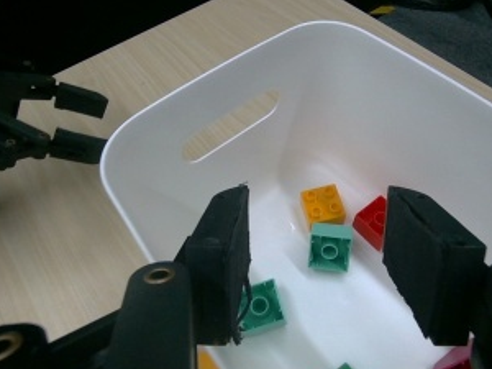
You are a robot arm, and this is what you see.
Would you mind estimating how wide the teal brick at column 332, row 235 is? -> From the image, the width of the teal brick at column 332, row 235 is estimated at 0.030 metres.
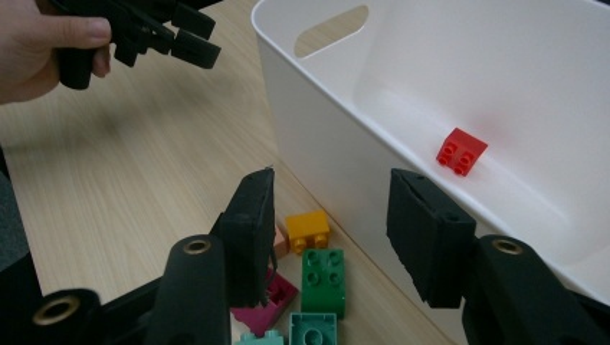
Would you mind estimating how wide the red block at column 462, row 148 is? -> From the image, the width of the red block at column 462, row 148 is estimated at 0.031 metres.
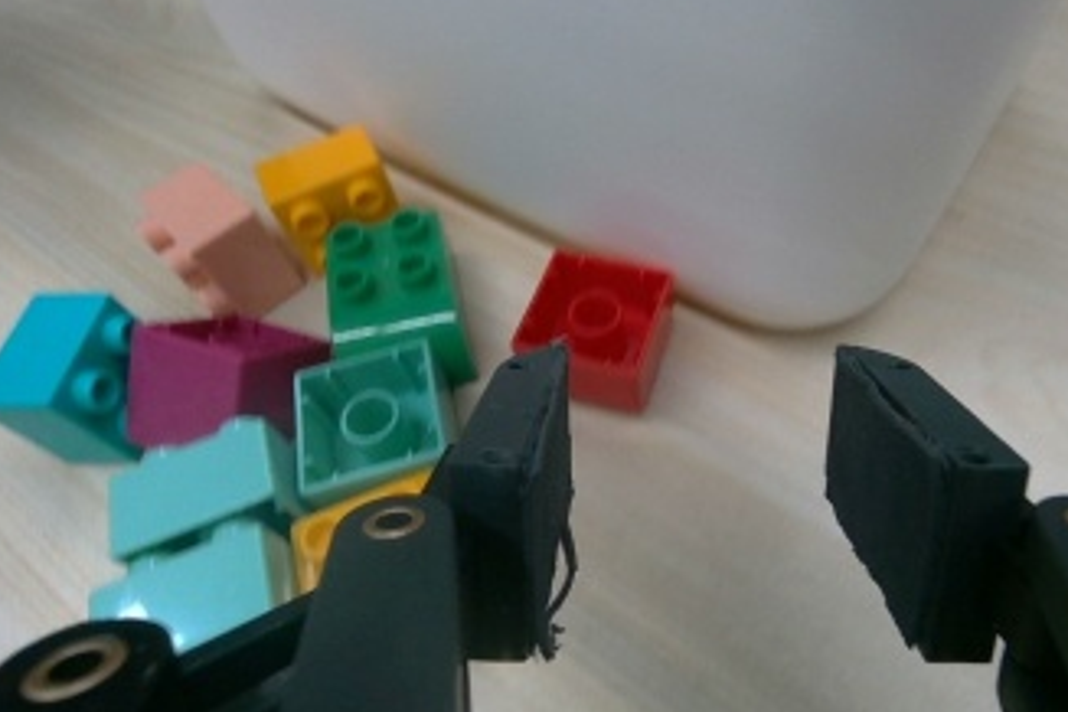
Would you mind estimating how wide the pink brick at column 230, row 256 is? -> From the image, the width of the pink brick at column 230, row 256 is estimated at 0.024 metres.
